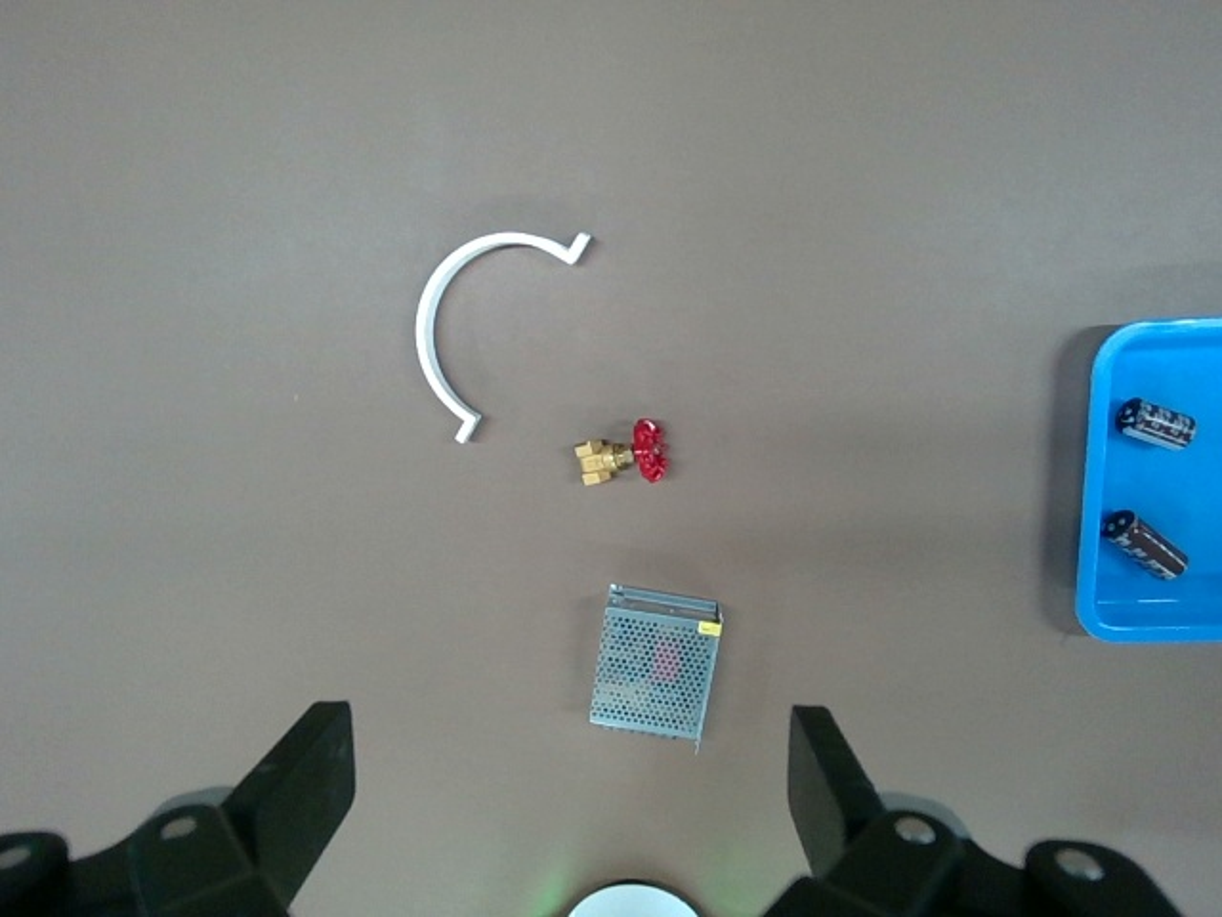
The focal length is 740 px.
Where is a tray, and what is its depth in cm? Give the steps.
Position in the image: (1165, 363)
Edges: (1149, 321), (1149, 640)
Apparent size = 640 - 321 = 319 px
True size ~ 26.3 cm
Distance = focal length * true size / apparent size = 740 * 26.3 / 319 = 61.0 cm
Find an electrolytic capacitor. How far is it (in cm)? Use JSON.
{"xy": [1131, 533], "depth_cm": 59.9}
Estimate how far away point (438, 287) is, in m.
0.61
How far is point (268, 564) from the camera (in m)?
0.68
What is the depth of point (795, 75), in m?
0.57
